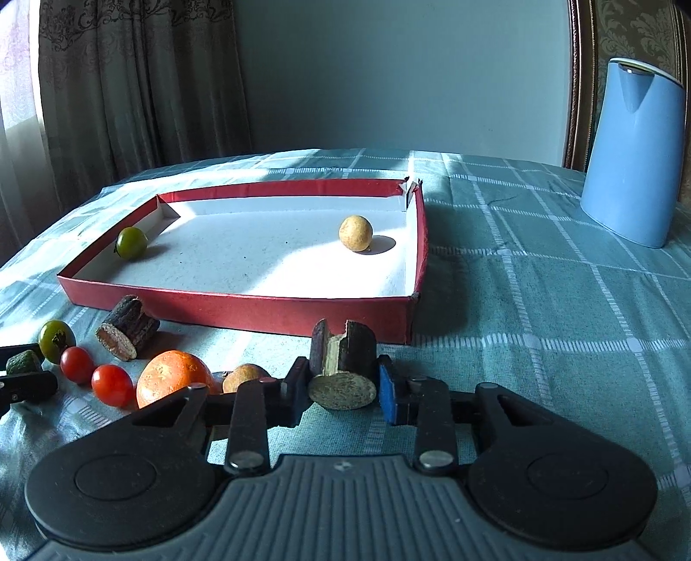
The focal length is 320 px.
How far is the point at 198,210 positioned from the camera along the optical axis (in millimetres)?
365

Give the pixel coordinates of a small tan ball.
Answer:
(243, 375)

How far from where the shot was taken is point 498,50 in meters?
0.699

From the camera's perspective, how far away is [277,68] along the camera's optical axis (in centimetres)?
104.5

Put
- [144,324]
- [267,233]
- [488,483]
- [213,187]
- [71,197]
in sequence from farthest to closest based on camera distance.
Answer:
1. [71,197]
2. [213,187]
3. [267,233]
4. [144,324]
5. [488,483]

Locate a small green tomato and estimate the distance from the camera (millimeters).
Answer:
[132, 243], 282 millimeters

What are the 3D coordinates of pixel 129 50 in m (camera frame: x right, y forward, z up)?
(-0.665, 0.638, 0.746)

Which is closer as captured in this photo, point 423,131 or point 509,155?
point 509,155

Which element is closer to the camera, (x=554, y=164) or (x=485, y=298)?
(x=485, y=298)

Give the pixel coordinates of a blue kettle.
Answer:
[632,147]

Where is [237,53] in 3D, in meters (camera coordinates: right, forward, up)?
(-0.438, 1.051, 0.989)

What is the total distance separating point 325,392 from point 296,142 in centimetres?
126.6

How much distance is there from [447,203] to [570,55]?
75.7cm

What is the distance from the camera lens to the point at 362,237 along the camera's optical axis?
26.0 centimetres

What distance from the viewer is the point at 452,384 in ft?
0.526

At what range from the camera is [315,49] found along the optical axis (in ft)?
3.111

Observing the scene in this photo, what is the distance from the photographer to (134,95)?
28.74 inches

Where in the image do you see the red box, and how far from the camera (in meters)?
(242, 304), 0.184 meters

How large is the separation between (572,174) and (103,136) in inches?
48.86

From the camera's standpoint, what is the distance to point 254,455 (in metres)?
0.058

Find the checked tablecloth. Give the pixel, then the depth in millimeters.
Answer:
(540,302), 206 millimeters

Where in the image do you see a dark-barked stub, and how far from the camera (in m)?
(346, 358), 0.130 m

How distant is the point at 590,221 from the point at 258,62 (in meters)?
1.292
